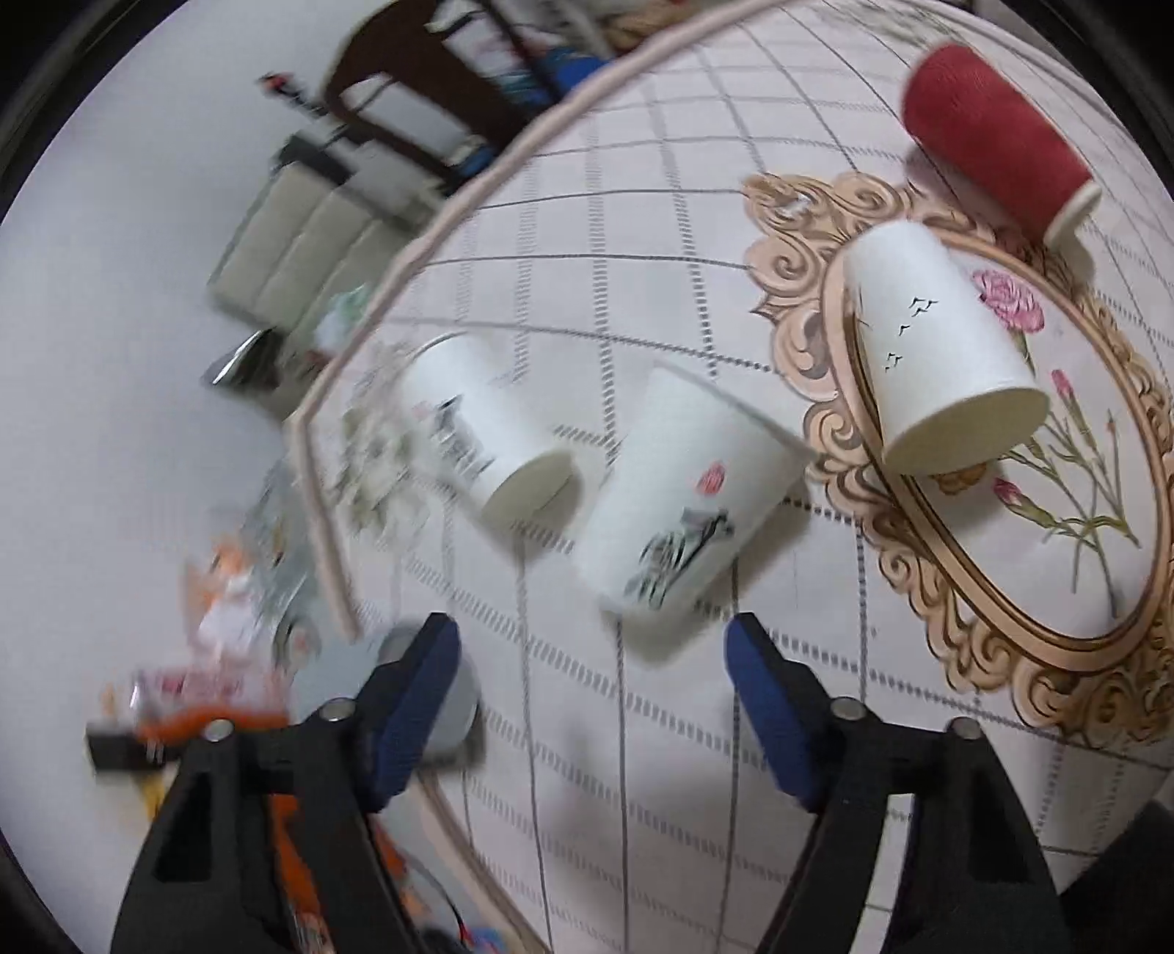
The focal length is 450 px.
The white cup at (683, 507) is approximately 6.0 centimeters in width.
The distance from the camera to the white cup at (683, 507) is 16.0 centimeters.
